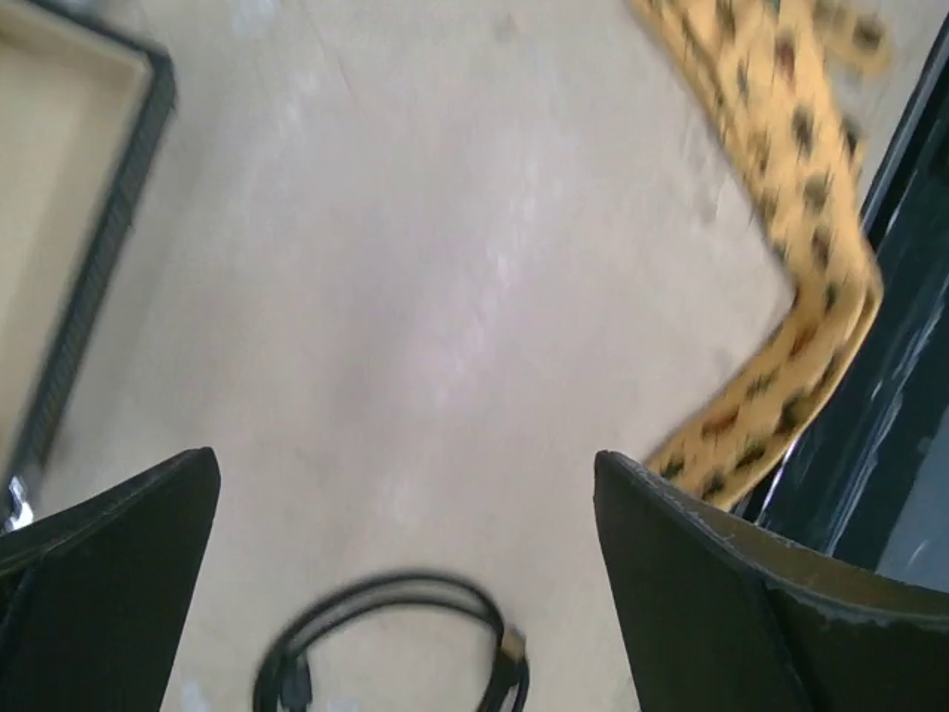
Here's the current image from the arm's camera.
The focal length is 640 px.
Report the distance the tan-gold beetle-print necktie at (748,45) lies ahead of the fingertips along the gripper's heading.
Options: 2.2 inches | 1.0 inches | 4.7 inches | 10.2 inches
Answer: 10.2 inches
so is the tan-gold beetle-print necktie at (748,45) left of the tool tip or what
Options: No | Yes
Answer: No
